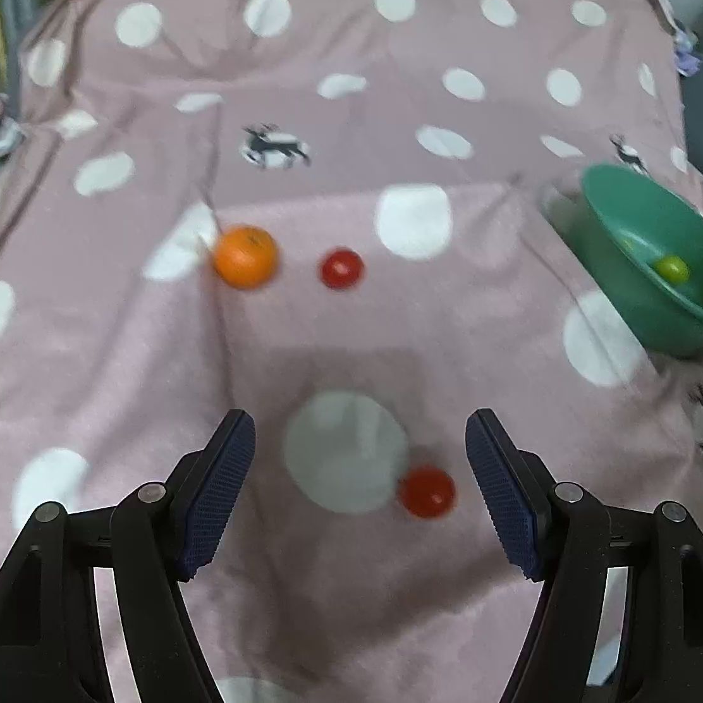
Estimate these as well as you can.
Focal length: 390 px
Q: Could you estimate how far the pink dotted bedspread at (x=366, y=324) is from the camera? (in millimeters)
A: 258 mm.
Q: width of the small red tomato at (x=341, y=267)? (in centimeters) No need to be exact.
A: 3 cm.
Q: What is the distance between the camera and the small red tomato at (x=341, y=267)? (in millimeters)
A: 260 mm.
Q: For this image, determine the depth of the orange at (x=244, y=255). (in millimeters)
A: 238 mm.
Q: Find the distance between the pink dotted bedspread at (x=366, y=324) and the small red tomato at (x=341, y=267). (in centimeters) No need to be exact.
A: 4 cm.
